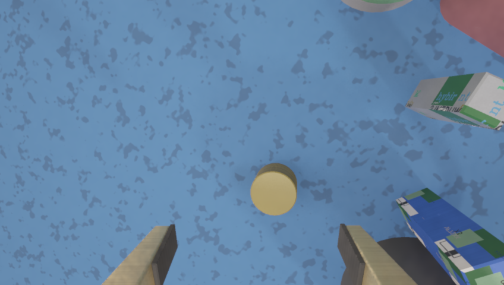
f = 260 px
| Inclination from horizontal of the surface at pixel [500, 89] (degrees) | 0 |
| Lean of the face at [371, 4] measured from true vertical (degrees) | 1 |
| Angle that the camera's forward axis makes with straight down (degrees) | 15 |
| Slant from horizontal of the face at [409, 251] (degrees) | 90 |
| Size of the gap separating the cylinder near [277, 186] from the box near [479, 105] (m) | 0.081 |
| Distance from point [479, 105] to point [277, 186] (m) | 0.104 |
